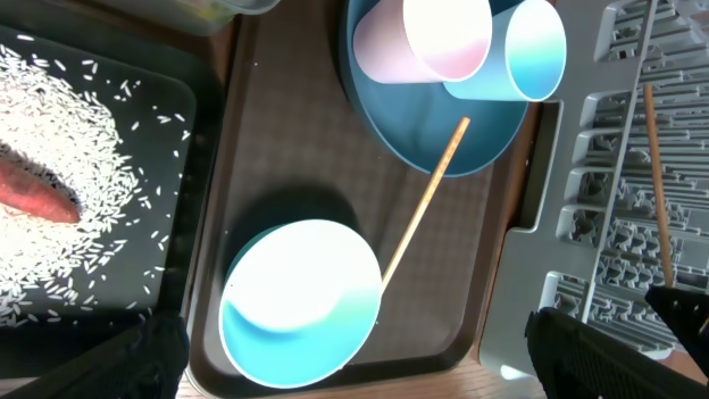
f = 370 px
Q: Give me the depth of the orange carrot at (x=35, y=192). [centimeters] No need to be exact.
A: 19 cm
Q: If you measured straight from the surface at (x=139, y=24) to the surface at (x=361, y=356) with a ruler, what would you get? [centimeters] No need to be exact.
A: 31 cm
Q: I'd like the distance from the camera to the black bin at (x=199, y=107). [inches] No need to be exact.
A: 10 in
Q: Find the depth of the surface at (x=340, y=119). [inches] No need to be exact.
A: 12 in
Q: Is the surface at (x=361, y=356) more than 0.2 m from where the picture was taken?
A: yes
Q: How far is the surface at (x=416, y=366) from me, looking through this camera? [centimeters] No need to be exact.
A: 38 cm
